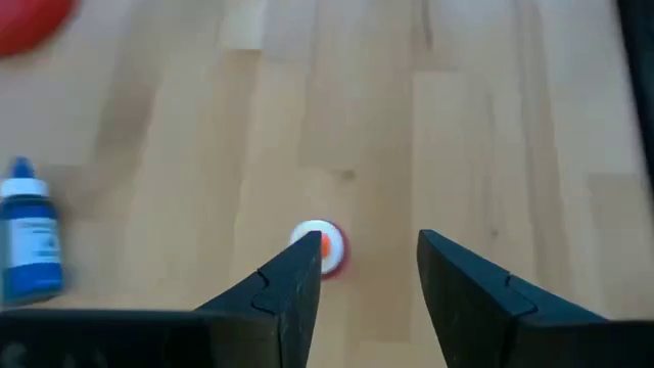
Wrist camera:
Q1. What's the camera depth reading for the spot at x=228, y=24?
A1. 32.2cm

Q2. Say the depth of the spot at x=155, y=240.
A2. 26.7cm

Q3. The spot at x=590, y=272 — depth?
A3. 24.7cm

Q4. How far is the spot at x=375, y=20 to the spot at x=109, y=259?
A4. 31.4cm

